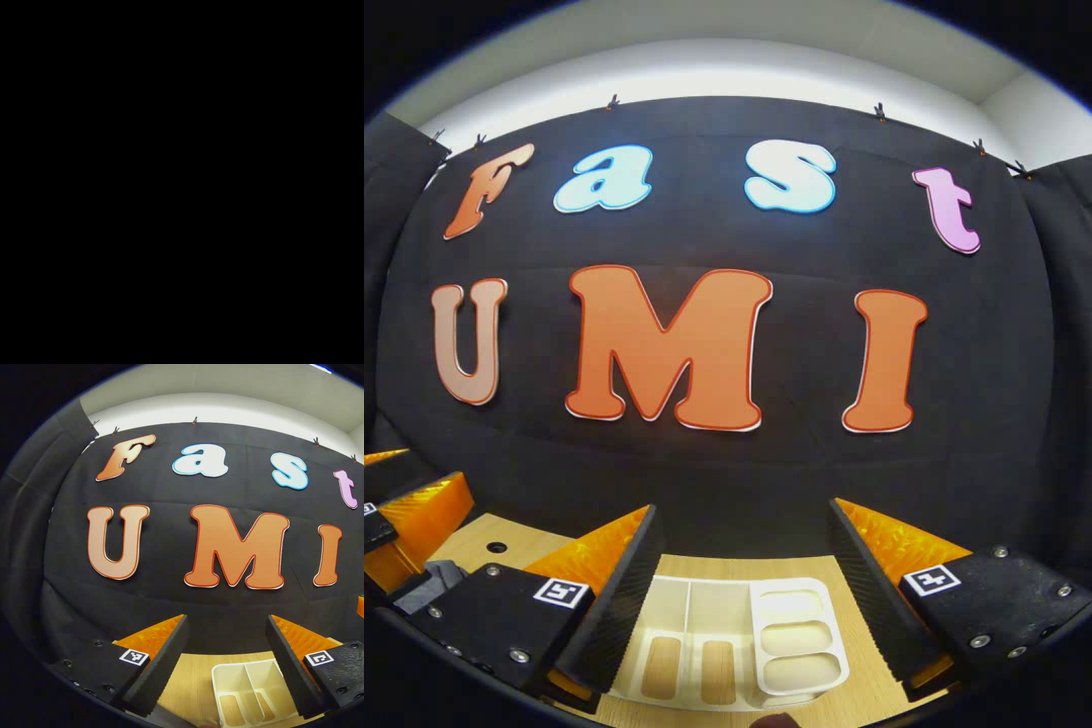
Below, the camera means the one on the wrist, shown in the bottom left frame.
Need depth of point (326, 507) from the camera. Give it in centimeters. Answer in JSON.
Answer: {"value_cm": 48.8}
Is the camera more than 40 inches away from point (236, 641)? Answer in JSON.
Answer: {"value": false}
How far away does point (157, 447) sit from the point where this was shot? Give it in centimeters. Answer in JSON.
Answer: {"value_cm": 65.1}
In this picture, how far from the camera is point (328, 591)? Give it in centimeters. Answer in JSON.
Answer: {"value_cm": 44.7}
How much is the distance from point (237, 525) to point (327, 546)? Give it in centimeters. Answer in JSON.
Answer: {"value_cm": 41.1}
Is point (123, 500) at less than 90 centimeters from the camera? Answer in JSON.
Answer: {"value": true}
